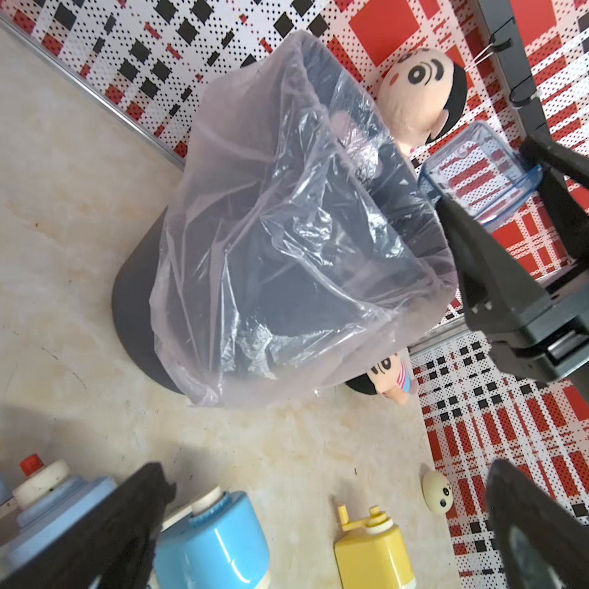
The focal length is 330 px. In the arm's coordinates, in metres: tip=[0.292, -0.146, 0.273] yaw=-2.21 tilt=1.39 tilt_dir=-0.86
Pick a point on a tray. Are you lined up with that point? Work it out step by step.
Tray: pixel (477, 173)
Going straight down, the gripper lands at: (9, 583)
Offset right in the picture ≈ 0.050 m
Offset up in the picture ≈ 0.158 m
Picture right, in the arm's axes = (cos(yaw), sin(yaw)) = (cos(-2.21), sin(-2.21)) = (-0.597, -0.803)
Picture up, in the arm's axes = (-sin(yaw), cos(yaw)) = (0.803, -0.597)
Move = offset right × picture right + offset up × picture up = 0.050 × (-0.597, -0.803) + 0.158 × (0.803, -0.597) = (0.097, -0.134) m
Target = tip + move = (0.292, -0.146) + (0.097, -0.134) = (0.389, -0.280) m
Length of the move = √(0.097² + (-0.134)²) = 0.165 m
Lined up (within 0.02 m)? 0.165 ≥ 0.02, so no
